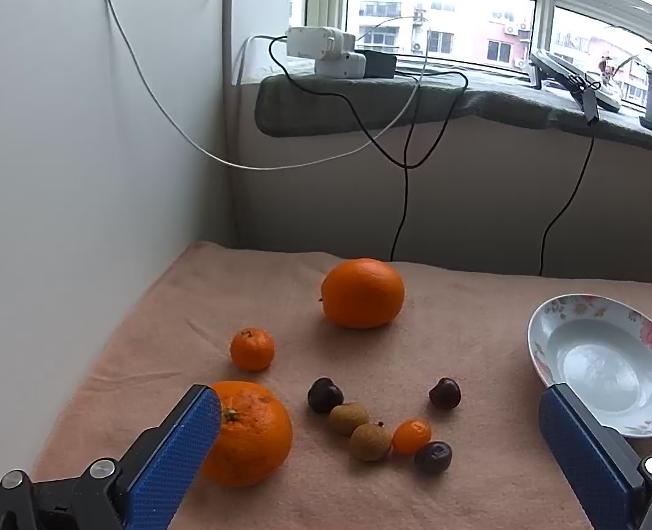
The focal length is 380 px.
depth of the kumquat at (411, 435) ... 9.1 inches.
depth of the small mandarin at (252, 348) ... 11.6 inches.
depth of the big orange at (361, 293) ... 12.6 inches.
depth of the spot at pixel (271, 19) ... 22.8 inches.
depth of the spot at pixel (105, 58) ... 10.0 inches.
